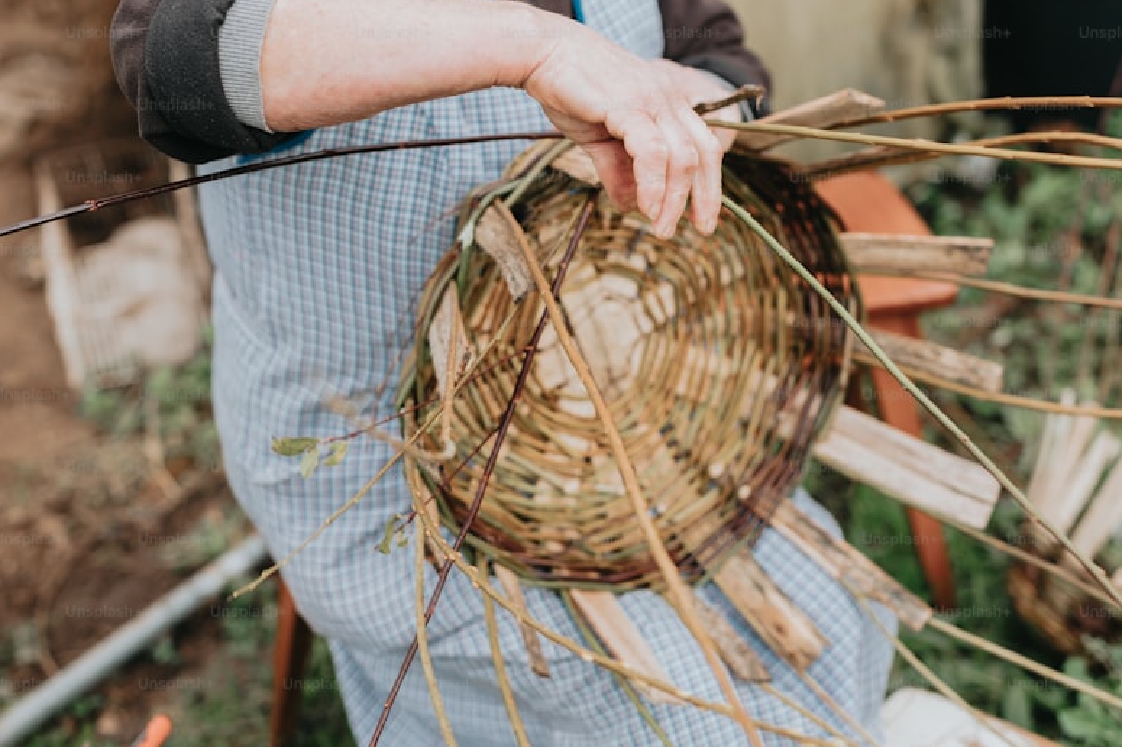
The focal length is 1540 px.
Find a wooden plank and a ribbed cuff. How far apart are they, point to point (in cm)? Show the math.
Wooden plank: pixel (908, 468), depth ≈ 124.3 cm
Ribbed cuff: pixel (248, 47), depth ≈ 95.6 cm
Gap in the image plane ≈ 54.6 cm
Depth gap = 124.3 − 95.6 = 28.7 cm
Distance = √(gap in the image plane² + depth gap²) = √(54.6² + 28.7²) = 61.7 cm
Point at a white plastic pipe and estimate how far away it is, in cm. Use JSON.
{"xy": [112, 650], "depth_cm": 164.3}
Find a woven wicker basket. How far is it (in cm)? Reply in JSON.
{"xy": [657, 372], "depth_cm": 126.9}
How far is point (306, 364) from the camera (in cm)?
119.6
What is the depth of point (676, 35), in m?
1.366
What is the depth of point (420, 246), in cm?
116.9
